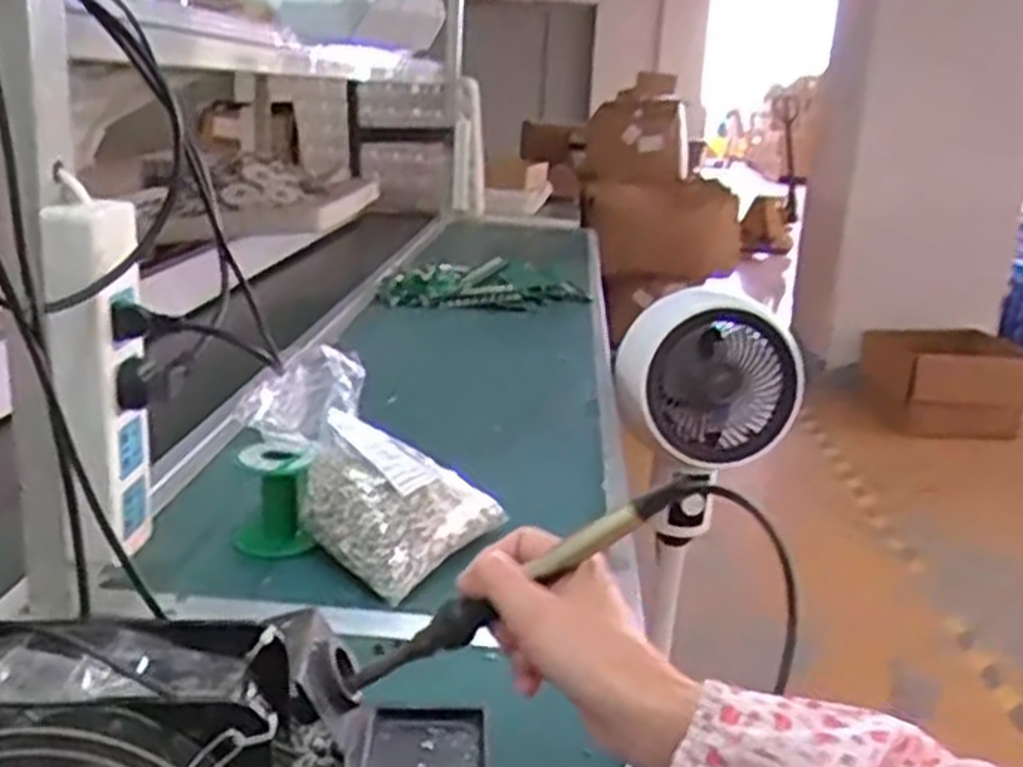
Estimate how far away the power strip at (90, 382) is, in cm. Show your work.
Edges: (86, 204), (109, 565)
True size across the line of sight ≈ 22.3 cm
Size in the image = √((109 − 86)² + (565 − 204)²) = 362 px
Focal length ≈ 970 px
Distance = focal length × true size ÷ size in the image = 970 × 22.3 ÷ 362 = 59.8 cm
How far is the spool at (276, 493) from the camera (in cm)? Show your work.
Edges: (274, 442), (274, 558)
True size across the line of sight ≈ 8.7 cm
Size in the image = 558 − 442 = 116 px
Distance = focal length × true size ÷ size in the image = 970 × 8.7 ÷ 116 = 72.8 cm
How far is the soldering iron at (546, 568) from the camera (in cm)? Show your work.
Edges: (364, 688), (675, 479)
True size across the line of sight ≈ 17.5 cm
Size in the image = √((675 − 364)² + (688 − 479)²) = 375 px
Distance = focal length × true size ÷ size in the image = 970 × 17.5 ÷ 375 = 45.3 cm
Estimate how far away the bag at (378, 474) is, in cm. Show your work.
Edges: (268, 376), (445, 559)
True size across the line of sight ≈ 19.5 cm
Size in the image = √((445 − 268)² + (559 − 376)²) = 255 px
Distance = focal length × true size ÷ size in the image = 970 × 19.5 ÷ 255 = 74.2 cm
